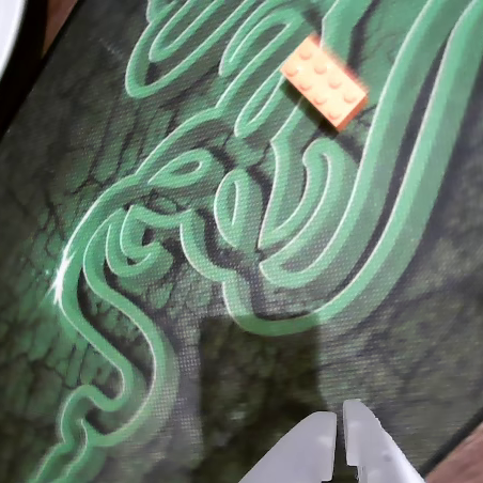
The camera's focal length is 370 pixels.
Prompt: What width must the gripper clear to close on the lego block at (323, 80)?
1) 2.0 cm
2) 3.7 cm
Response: 1) 2.0 cm

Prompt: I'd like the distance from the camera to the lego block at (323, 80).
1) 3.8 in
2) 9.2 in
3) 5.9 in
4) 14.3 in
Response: 3) 5.9 in

